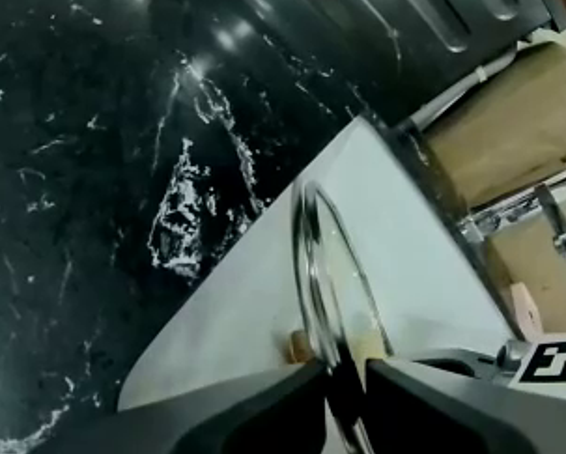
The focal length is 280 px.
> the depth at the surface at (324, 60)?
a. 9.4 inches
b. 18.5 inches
a. 9.4 inches
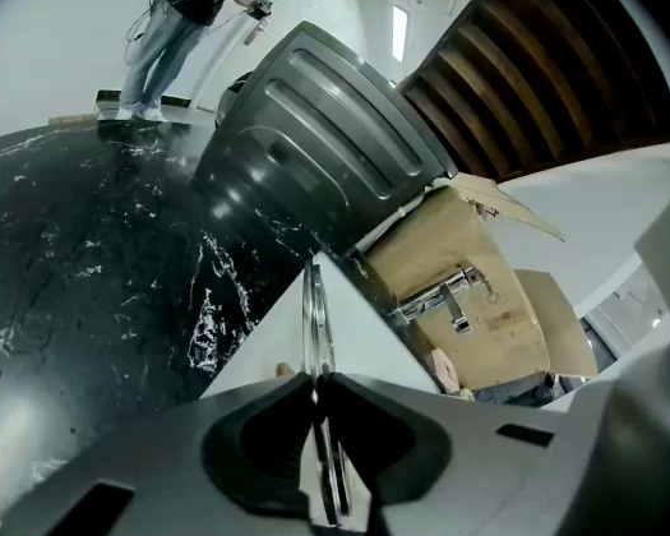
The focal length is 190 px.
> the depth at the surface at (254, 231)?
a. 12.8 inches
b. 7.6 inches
b. 7.6 inches
